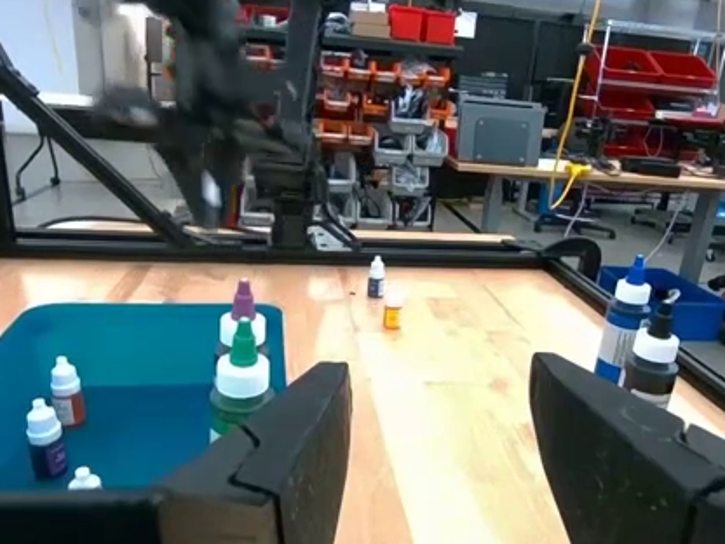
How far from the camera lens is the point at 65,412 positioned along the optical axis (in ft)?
1.286

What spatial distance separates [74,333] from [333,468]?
0.409 metres

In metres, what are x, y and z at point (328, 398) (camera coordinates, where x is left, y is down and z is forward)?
(0.005, 0.019, 0.083)

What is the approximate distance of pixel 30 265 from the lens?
69.8cm

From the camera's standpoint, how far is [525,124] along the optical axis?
6.895ft

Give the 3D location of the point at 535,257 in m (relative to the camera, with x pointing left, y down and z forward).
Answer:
(-0.253, -0.021, 0.810)

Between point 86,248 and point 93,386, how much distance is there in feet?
1.094

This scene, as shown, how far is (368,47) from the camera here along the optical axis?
2.099m

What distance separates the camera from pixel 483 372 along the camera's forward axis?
0.511m

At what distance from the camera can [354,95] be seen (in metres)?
2.234

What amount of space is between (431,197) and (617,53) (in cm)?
185.5

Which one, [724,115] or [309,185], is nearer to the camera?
[309,185]

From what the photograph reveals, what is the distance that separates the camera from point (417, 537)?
0.319 metres

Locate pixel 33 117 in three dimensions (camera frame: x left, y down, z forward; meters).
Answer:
(0.379, -0.178, 0.667)

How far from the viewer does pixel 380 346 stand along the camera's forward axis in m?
0.551

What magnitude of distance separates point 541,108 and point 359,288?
1.679 m

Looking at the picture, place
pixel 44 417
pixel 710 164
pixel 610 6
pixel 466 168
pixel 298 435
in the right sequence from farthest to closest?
pixel 610 6
pixel 710 164
pixel 466 168
pixel 44 417
pixel 298 435

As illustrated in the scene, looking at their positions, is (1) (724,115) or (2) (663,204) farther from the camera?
(2) (663,204)

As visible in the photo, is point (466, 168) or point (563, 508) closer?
point (563, 508)

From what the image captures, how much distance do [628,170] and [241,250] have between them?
2.263 m

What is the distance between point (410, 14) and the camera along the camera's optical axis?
2.086 metres

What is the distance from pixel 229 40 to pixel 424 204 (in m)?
1.967

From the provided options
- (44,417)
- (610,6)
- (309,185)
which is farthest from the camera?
(610,6)
